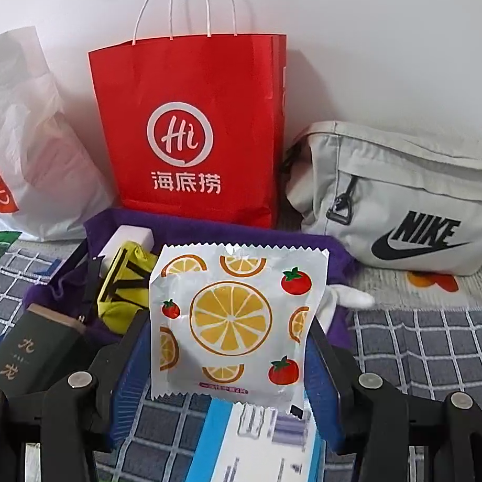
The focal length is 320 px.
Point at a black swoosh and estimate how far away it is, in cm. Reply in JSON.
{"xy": [380, 249], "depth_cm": 38.2}
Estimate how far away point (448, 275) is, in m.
0.387
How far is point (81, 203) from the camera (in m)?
0.444
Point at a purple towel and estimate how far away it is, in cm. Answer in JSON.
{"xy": [63, 294], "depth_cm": 35.0}
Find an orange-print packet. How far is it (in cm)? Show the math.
Pixel: (232, 313)
Edges: (150, 315), (308, 330)
Size in pixels = √((308 - 150)² + (330 - 315)²) = 159 px
Physical size ≈ 5.5 cm
Depth = focal length · physical size / size in pixels = 320 · 5.5 / 159 = 11.1 cm
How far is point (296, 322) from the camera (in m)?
0.103
